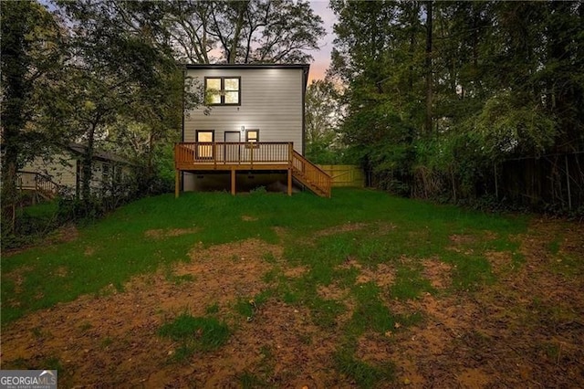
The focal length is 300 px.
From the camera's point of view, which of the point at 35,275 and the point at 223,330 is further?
the point at 35,275

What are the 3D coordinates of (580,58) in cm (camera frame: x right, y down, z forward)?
(616, -289, 634)

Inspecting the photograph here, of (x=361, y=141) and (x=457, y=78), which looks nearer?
(x=457, y=78)

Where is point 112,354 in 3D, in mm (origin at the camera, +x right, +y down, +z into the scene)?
(-2287, 2043, 3787)

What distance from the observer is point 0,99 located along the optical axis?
7887mm

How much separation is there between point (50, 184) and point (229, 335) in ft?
61.6

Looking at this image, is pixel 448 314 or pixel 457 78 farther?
pixel 457 78

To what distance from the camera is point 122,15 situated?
9.82m

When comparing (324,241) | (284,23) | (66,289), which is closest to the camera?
(66,289)

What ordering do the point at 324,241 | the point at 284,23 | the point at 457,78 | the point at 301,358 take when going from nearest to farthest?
the point at 301,358 < the point at 324,241 < the point at 457,78 < the point at 284,23

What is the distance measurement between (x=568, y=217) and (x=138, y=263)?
34.4ft

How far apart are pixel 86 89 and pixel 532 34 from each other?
1252 centimetres

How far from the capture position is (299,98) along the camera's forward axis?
15.5 m

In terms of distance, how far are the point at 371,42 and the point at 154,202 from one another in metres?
18.0

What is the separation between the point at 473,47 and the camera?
10.3m

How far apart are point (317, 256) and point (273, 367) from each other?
329 centimetres

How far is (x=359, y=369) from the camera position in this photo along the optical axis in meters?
3.36

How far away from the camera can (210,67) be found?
1545 centimetres

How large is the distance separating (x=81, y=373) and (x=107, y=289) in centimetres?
223

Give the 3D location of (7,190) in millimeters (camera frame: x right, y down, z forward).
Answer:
(-7756, -112, 8102)

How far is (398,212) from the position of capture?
1074 centimetres

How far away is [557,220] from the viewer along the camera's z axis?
301 inches

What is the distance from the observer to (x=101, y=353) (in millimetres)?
3814
